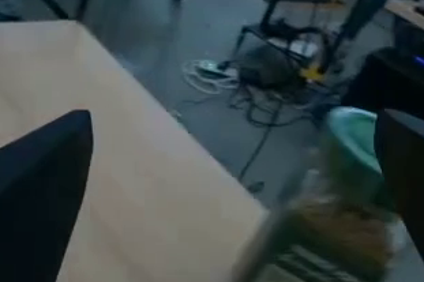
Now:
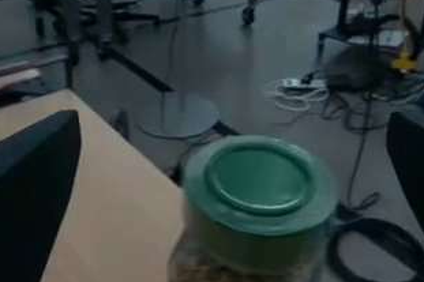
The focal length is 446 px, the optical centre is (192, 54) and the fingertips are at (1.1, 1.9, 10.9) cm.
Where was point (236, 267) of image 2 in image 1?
[364, 207]
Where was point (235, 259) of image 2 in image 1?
[362, 202]
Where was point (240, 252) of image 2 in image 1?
[369, 197]
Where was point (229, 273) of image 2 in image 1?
[352, 212]
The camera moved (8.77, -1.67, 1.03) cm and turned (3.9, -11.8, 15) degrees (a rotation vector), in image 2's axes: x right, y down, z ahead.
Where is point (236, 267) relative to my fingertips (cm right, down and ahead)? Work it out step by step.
In image 1: (364, 207)
Lens distortion: small
Without the rotation = (364, 207) rotated by (-3.9, 11.8, -15) degrees = (531, 192)
Shift in x = 531 - 236 = 295 px
Pixels from centre = 531 - 192 = 339 px
Depth = (focal length × move right - pixels from centre × move ahead) / shift = (446 × 8.77 - 339 × 1.03) / 295 = (3911.42 - 349.17) / 295 = 3562.25 / 295 = 12.1 cm
Right of the camera = (x - centre x) × depth / focal length = (236 - 192) × 12.1 / 446 = 1.2 cm
Down from the camera = (y - centre y) × depth / focal length = (267 - 54) × 12.1 / 446 = 5.8 cm
Offset = (right, down, depth) - fingertips = (1.2, 5.8, 12.1) - (1.1, 1.9, 10.9) = (0.1, 3.9, 1.2) cm
Is that point where the fingertips would close? no
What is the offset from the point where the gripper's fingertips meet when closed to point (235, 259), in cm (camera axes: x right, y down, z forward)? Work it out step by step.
In image 1: (362, 202)
Lens distortion: small
Without the rotation = (362, 202) rotated by (-3.9, 11.8, -15) degrees = (526, 187)
Shift in x = 526 - 235 = 291 px
Pixels from centre = 526 - 192 = 334 px
Depth = (focal length × move right - pixels from centre × move ahead) / shift = (446 × 8.77 - 334 × 1.03) / 291 = (3911.42 - 344.02) / 291 = 3567.4 / 291 = 12.3 cm
Right of the camera = (x - centre x) × depth / focal length = (235 - 192) × 12.3 / 446 = 1.2 cm
Down from the camera = (y - centre y) × depth / focal length = (259 - 54) × 12.3 / 446 = 5.7 cm
Offset = (right, down, depth) - fingertips = (1.2, 5.7, 12.3) - (1.1, 1.9, 10.9) = (0.1, 3.8, 1.4) cm
Is that point where the fingertips would close? no
